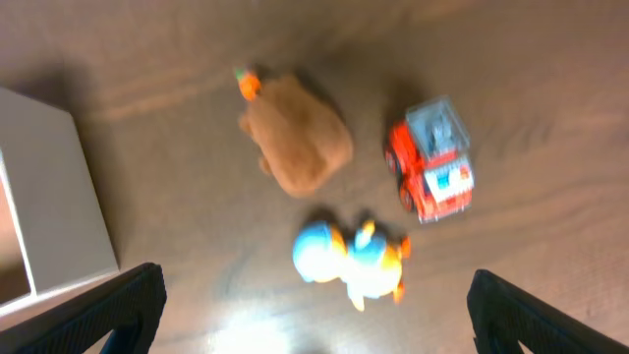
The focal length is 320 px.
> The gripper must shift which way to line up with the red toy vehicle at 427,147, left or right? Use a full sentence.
The side of the gripper that the red toy vehicle at 427,147 is on is the right.
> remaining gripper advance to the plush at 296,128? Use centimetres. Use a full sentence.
For the fingertips to be even with the plush at 296,128, the arm must advance 19.3 centimetres.
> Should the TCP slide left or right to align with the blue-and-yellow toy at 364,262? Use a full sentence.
Horizontally, the blue-and-yellow toy at 364,262 is offset from the gripper to the right.
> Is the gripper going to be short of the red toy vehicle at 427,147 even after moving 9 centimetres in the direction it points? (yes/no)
Yes
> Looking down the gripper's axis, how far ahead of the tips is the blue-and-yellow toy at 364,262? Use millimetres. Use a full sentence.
The gripper's remaining advance to be level with the blue-and-yellow toy at 364,262 is 162 millimetres.
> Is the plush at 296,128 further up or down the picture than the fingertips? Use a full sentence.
In the picture, the plush at 296,128 appears further up.
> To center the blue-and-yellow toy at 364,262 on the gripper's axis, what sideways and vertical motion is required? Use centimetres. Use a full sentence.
The alignment correction needed for the blue-and-yellow toy at 364,262 in the gripper's own frame is 4.7 centimetres to the right and 12.3 centimetres down.
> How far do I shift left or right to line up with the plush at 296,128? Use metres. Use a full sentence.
The side offset from the fingertips to the plush at 296,128 works out to 0.014 metres to the left.
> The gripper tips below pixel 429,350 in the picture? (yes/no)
No.
